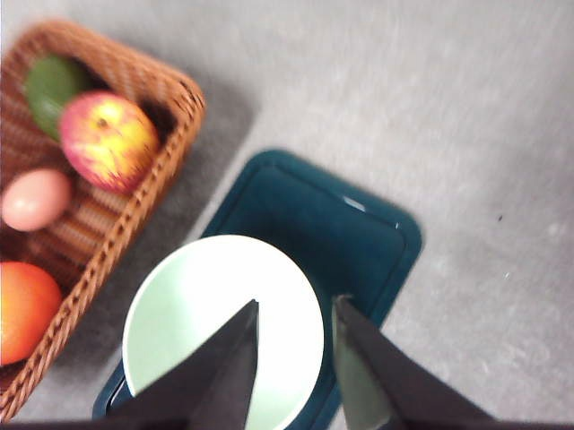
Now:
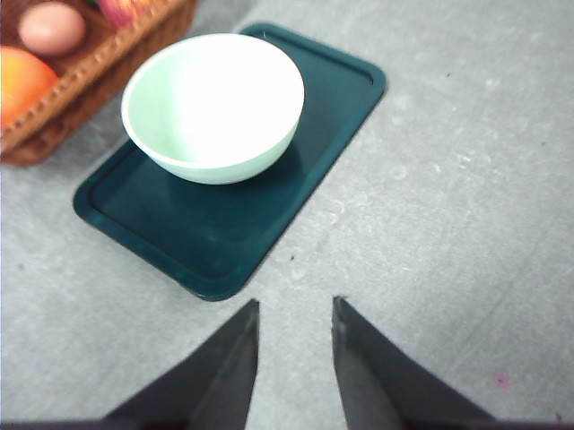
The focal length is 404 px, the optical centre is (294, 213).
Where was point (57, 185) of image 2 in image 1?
[75, 391]
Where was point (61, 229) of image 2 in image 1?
out of view
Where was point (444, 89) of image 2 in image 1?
[495, 241]
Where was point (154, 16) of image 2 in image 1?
[142, 206]
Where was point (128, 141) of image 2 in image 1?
hidden
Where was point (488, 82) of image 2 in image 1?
[552, 230]
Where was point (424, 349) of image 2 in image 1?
out of view
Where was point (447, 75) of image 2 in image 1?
[499, 219]
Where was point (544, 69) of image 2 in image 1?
out of view
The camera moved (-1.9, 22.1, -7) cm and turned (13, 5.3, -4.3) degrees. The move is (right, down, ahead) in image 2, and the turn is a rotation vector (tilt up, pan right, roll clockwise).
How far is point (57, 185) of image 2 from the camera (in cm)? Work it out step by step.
Match in image 1: (75, 391)
Lens distortion: small
Without the rotation = (75, 391) rotated by (-13, -5.3, 4.3) degrees = (-32, 508)
Parallax in y = 508 - 185 = 323 px
Pixels from centre = 508 - 213 = 295 px
Depth = (focal length * move down - pixels from centre * move ahead) / parallax = (404 * 22.1 - 295 * (-7)) / 323 = (8928.4 - (-2065)) / 323 = 10993.4 / 323 = 34.0 cm
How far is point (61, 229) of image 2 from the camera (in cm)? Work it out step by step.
Match in image 1: out of view, so can't triangulate
Depth ≈ 32.2 cm
